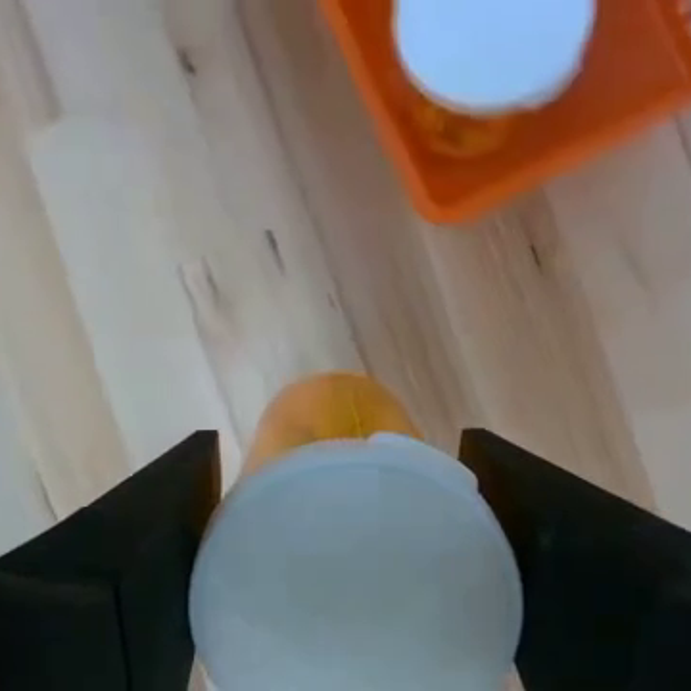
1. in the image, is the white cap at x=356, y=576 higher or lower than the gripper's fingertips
lower
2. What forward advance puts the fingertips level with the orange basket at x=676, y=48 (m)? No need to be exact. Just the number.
0.12
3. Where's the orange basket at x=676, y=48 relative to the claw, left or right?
right
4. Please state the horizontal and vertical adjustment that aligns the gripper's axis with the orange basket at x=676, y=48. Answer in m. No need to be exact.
0.11 right, 0.08 up
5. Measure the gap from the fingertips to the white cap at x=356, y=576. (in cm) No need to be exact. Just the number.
3
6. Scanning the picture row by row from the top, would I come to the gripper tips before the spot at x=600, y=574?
yes
